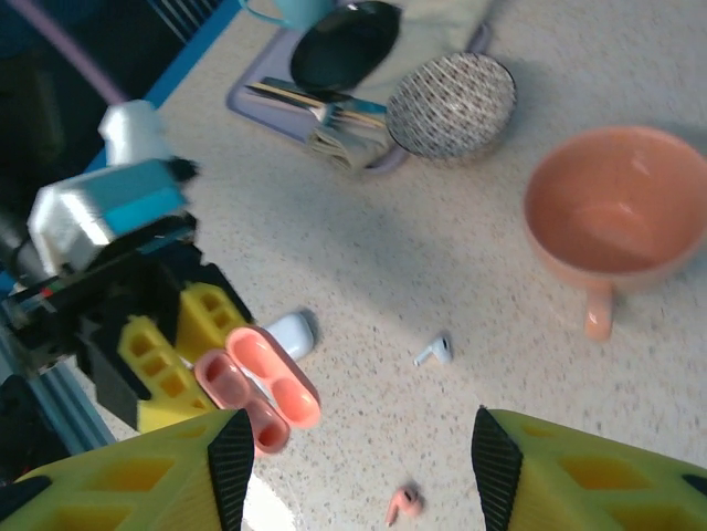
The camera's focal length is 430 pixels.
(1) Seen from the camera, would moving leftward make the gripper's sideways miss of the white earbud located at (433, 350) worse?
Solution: yes
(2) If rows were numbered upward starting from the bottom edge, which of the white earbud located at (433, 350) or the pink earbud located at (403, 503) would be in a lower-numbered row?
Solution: the pink earbud
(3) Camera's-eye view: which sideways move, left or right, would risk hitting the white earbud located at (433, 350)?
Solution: right
